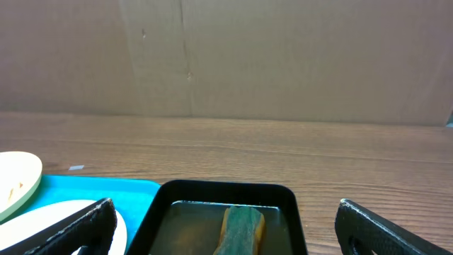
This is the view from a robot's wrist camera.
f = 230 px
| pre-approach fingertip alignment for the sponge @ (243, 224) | 2.2 centimetres right; 15.0 centimetres down |
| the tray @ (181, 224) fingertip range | 24.4 centimetres |
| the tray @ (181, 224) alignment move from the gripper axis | 5.9 centimetres left; 17.8 centimetres down |
